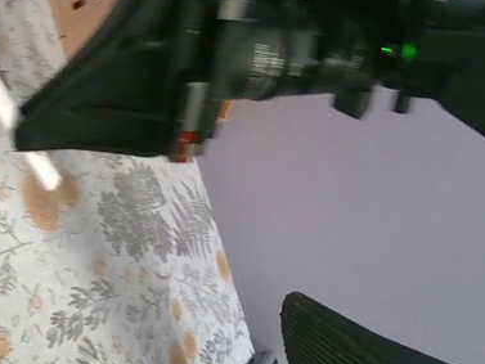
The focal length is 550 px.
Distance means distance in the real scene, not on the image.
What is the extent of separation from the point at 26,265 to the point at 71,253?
2.25 inches

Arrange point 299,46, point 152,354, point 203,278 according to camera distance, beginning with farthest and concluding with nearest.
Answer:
point 203,278 → point 152,354 → point 299,46

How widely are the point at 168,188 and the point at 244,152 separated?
207mm

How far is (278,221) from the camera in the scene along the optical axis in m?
0.801

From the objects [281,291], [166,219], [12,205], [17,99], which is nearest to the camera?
[12,205]

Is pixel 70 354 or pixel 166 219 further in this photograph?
pixel 166 219

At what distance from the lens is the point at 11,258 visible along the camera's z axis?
331mm

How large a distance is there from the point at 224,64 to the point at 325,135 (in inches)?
20.56

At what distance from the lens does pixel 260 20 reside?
0.276 m

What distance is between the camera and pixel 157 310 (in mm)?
504

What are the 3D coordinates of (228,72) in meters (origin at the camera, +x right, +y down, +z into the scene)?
(-0.008, -0.052, 0.274)

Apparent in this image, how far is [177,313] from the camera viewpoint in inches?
21.42

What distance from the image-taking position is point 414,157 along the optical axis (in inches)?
29.86

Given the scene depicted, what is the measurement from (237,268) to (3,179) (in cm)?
49.8

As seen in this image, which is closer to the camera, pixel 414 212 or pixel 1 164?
pixel 1 164

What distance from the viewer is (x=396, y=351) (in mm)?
104

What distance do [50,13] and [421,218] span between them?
1.707 ft

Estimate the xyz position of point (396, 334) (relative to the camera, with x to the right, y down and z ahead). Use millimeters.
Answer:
(200, 203, 777)

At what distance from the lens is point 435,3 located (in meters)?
0.311

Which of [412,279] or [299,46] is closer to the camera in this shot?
[299,46]

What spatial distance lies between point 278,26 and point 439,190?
0.527 m

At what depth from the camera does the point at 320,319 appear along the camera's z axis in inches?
4.83

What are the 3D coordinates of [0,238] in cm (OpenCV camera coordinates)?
(-15.2, 3.5, 32.7)
